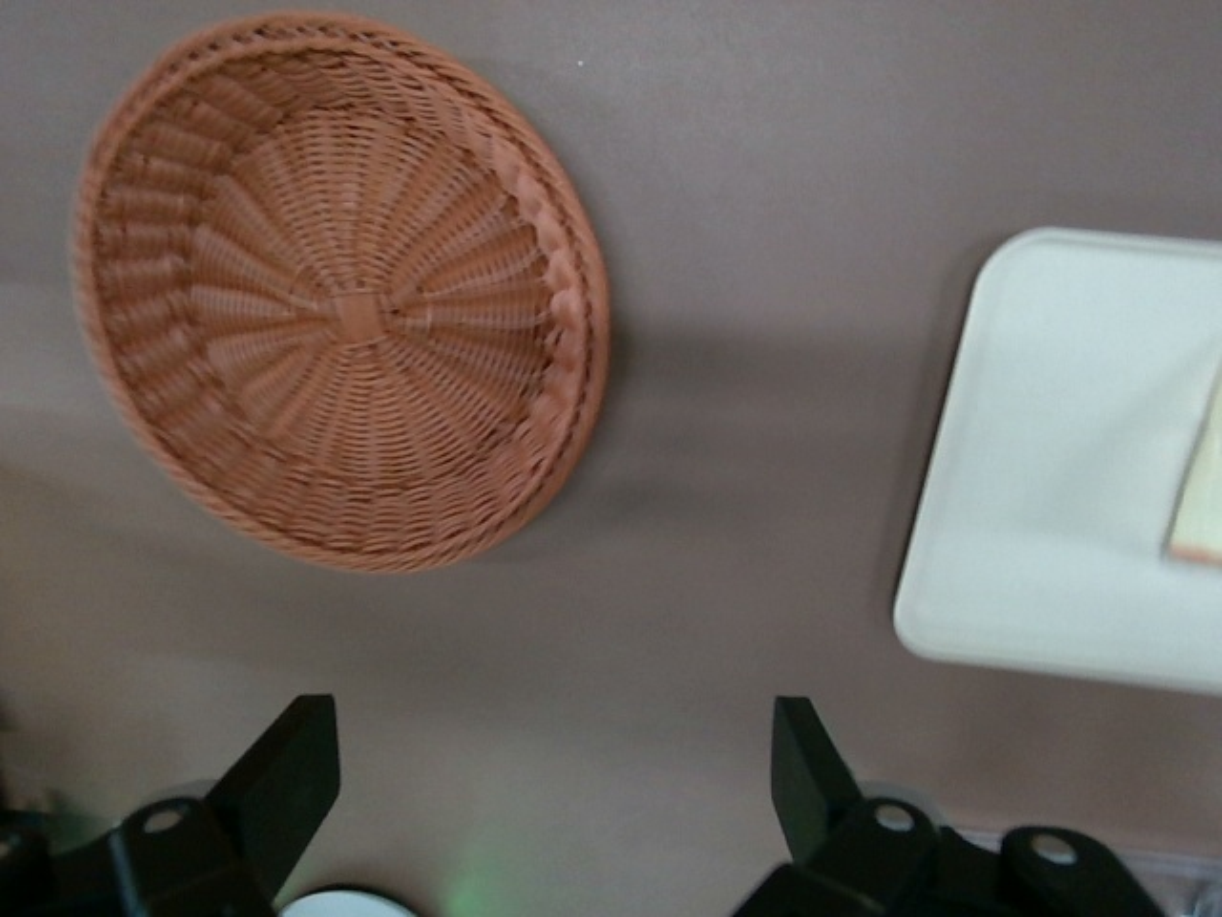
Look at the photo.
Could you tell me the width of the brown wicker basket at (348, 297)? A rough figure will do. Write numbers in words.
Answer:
twenty-nine centimetres
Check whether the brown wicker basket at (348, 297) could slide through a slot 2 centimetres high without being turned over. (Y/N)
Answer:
N
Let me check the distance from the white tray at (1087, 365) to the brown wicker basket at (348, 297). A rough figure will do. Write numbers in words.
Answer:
forty-three centimetres
